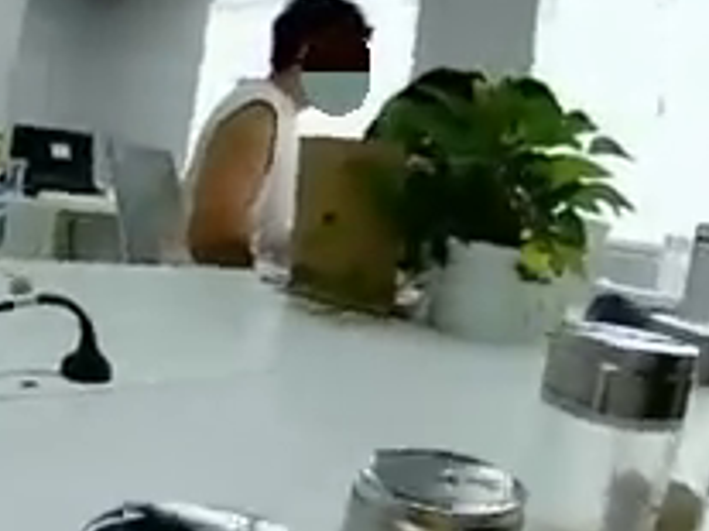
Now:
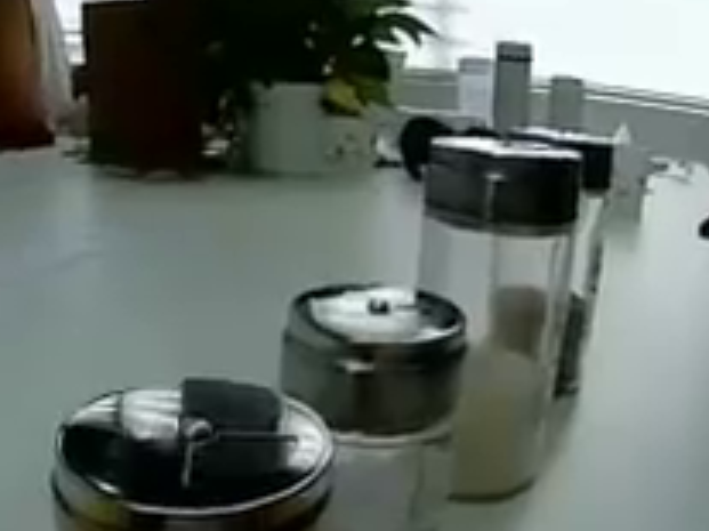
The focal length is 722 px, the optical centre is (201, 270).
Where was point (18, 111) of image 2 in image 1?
[230, 231]
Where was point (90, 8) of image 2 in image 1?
[305, 141]
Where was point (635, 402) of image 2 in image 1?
out of view
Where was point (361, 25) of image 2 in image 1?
[565, 192]
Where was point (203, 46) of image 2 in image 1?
[409, 194]
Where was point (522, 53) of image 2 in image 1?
out of view
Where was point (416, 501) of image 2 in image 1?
out of view
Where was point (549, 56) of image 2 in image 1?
out of view
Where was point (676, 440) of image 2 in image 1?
out of view
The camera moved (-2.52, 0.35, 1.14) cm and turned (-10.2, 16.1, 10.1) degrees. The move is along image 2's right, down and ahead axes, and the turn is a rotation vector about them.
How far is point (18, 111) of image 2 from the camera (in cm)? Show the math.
Match in image 1: (230, 231)
Lens distortion: too large to triangulate
Depth by eye: about 132.6 cm
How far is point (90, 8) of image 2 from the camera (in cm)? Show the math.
Match in image 1: (305, 141)
Lens distortion: too large to triangulate
Depth by eye: about 101.5 cm
